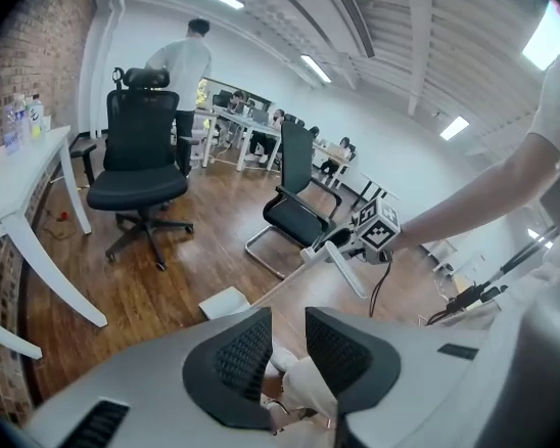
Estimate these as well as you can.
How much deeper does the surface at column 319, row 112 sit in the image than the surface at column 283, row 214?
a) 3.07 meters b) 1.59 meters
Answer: a
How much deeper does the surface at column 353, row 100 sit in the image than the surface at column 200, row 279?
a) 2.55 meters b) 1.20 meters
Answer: a
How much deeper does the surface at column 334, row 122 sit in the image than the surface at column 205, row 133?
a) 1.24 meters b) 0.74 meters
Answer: b
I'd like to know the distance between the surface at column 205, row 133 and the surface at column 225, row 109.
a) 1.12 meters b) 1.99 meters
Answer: a
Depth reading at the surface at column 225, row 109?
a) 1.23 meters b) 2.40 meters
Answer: b
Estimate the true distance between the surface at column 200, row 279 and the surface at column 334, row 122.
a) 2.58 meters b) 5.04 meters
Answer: b
